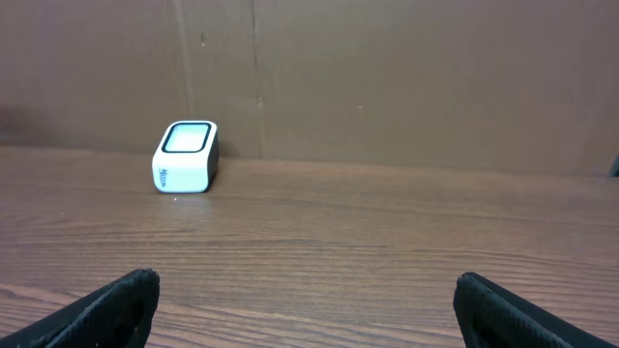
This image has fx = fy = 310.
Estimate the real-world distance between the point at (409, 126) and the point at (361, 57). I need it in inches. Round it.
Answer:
6 inches.
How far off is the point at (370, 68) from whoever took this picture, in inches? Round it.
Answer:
21 inches.
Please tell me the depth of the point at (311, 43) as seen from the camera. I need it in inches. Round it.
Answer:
21 inches.
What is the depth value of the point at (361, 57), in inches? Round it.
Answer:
21 inches.
